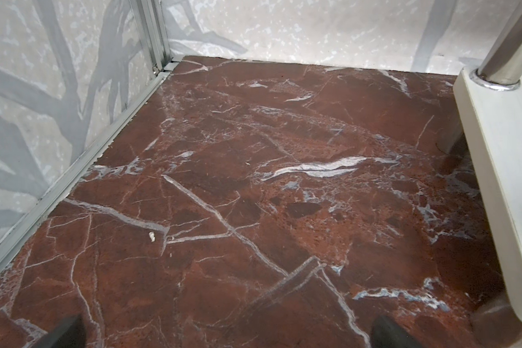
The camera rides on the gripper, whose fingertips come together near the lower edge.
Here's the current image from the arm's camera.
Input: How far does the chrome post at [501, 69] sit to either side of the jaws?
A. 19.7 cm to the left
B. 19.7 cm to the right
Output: B
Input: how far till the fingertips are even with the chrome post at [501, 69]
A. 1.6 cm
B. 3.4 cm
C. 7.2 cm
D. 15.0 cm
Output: D
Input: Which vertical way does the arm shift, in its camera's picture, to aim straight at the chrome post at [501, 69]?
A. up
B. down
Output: A
